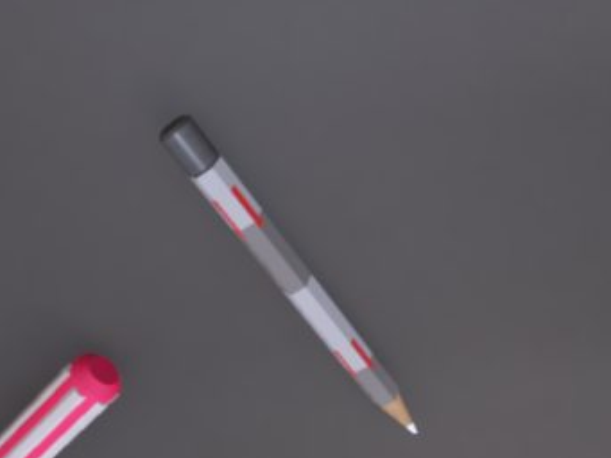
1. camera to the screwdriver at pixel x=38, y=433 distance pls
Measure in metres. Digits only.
0.169
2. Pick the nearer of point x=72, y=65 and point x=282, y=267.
point x=72, y=65
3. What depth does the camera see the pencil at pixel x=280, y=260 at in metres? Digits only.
0.157
